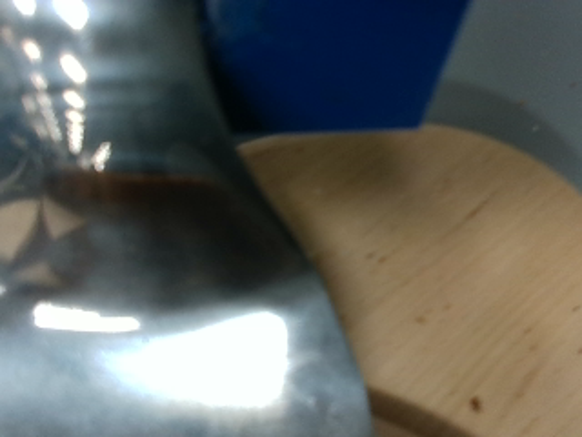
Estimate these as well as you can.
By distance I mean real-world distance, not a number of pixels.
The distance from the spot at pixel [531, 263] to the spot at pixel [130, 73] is 7.3 centimetres.
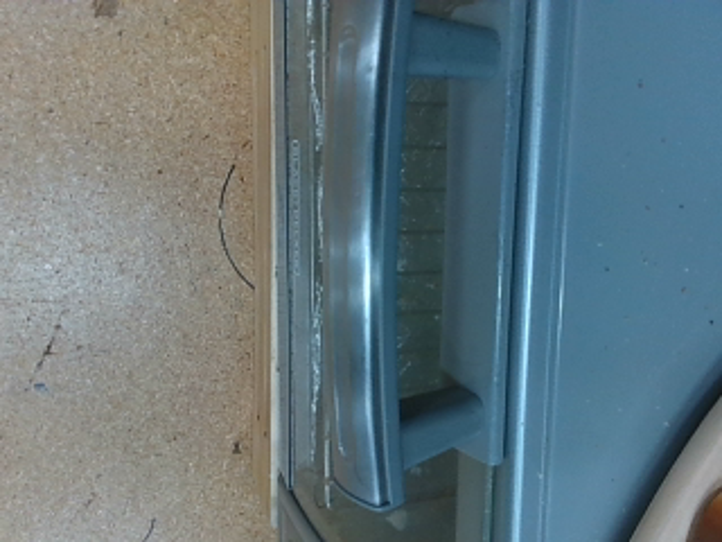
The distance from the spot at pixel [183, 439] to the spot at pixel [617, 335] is 30.0 centimetres.
